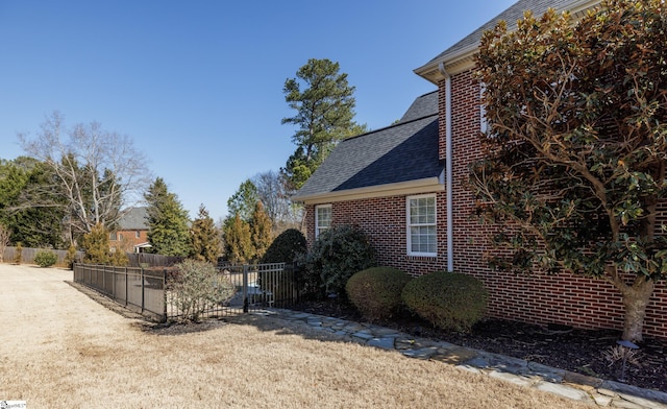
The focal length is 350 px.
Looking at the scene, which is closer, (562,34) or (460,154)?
(562,34)

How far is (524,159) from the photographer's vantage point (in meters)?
6.03

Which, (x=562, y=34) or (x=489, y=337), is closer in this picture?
(x=562, y=34)

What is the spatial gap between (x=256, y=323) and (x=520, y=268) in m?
4.98

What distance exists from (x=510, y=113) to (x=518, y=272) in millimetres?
2879

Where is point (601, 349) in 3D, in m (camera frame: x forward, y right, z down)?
(5.18, 3.92, 2.11)

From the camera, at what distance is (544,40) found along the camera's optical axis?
5.20m

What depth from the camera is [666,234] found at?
5273 mm

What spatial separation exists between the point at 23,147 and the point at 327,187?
28025 mm

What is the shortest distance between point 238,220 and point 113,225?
17.4 meters

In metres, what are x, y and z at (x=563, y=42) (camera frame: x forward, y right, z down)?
(4.91, 3.18, -2.24)

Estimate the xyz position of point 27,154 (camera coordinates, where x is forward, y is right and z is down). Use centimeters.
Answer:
(2702, -2332, -377)

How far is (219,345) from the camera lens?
5.64m

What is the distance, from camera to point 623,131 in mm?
4973

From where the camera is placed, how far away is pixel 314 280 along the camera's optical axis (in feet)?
30.4

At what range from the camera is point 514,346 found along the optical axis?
217 inches

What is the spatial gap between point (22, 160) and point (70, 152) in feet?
79.9

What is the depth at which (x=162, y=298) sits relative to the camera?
7492mm

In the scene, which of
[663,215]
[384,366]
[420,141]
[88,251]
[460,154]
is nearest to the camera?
[384,366]

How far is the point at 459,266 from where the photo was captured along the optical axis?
7812 mm

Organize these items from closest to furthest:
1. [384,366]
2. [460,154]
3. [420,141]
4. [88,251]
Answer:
[384,366] < [460,154] < [420,141] < [88,251]

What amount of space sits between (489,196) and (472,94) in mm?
3173

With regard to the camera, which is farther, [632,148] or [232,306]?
[232,306]
